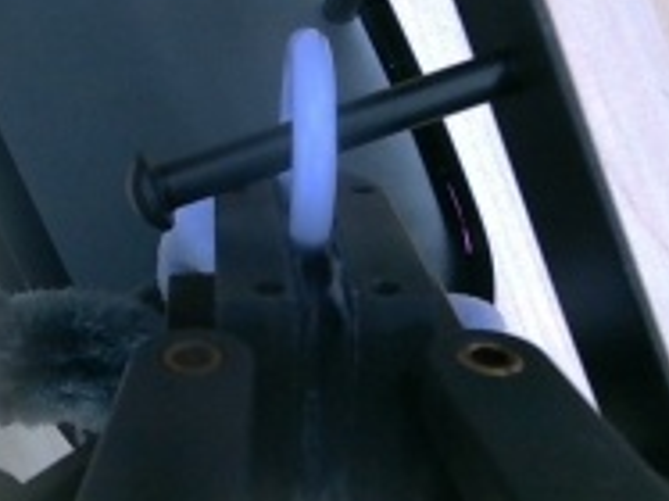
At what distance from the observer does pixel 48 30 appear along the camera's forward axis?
0.826ft

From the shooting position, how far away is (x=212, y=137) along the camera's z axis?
0.26 metres

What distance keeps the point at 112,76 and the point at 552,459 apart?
0.23 meters

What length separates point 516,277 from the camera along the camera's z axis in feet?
0.92

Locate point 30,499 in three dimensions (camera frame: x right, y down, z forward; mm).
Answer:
(-24, 20, 60)

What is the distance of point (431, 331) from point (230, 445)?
0.088ft

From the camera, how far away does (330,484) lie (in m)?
0.08

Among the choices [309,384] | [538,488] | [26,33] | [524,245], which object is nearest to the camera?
[538,488]

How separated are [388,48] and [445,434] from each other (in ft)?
0.69

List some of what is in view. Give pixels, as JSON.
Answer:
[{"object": "peg", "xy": [398, 109]}]

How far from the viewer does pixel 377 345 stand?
7.8 cm

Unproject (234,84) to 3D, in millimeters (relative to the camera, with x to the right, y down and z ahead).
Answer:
(-34, -57, 259)

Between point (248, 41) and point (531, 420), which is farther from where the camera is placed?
point (248, 41)

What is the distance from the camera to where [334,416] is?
0.08 m

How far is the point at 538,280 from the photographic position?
283mm

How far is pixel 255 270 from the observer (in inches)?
3.37

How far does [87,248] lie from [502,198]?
0.14 meters

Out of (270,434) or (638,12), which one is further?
(638,12)
